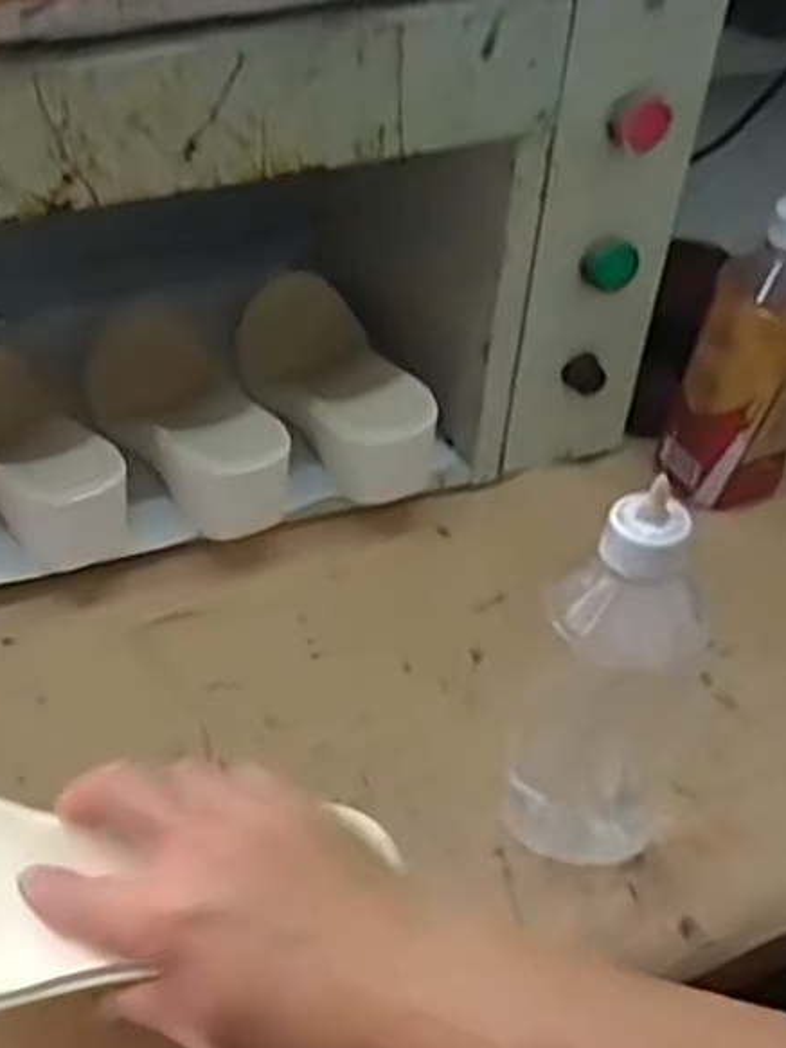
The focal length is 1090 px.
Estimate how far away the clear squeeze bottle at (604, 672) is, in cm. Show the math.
Edge pixels: (659, 473), (568, 864)
Physical size ≈ 17.2 cm
Size in pixels = √((659 - 568)² + (864 - 473)²) = 401 px
Depth = focal length × physical size / size in pixels = 1090 × 17.2 / 401 = 46.8 cm
